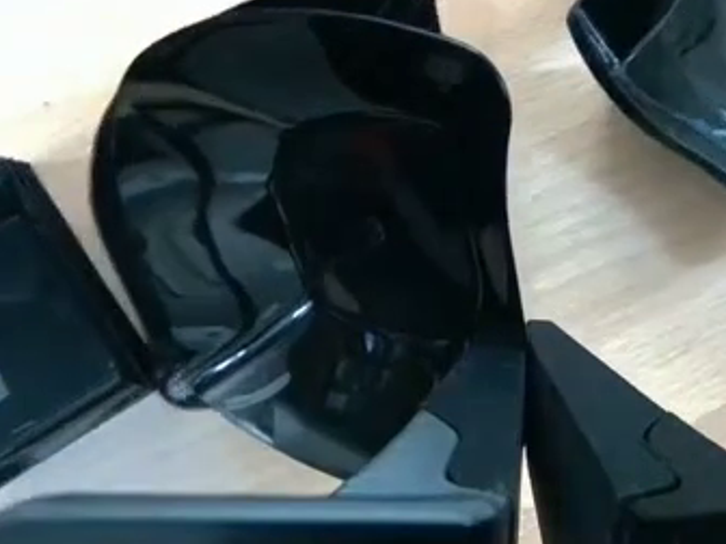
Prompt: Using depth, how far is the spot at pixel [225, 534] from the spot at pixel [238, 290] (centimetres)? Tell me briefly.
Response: ~11.7 cm

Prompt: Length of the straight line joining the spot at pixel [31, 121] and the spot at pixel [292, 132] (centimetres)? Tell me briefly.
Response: ~8.7 cm

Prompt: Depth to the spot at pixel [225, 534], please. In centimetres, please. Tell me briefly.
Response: I'd estimate 3.6 cm.

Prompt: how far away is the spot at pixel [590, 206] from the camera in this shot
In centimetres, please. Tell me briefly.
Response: 18.4 cm from the camera.

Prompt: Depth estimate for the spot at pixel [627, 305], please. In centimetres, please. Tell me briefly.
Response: That's 18.5 cm.

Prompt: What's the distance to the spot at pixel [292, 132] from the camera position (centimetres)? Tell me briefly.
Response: Close to 13.3 cm.

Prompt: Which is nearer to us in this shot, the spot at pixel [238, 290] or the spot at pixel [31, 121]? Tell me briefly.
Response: Looks like the spot at pixel [238, 290].

